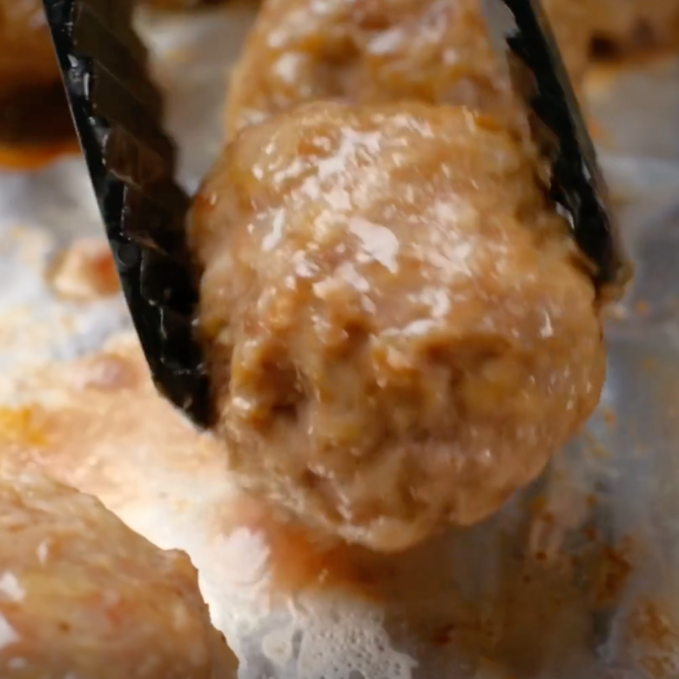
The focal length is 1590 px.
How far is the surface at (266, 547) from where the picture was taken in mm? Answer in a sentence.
The depth is 182 mm.

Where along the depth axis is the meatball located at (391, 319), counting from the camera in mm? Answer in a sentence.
It's about 147 mm away.

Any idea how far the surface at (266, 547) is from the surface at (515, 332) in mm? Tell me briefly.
Straight line: 48 mm.

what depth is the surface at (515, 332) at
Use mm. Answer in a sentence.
It's 149 mm away.

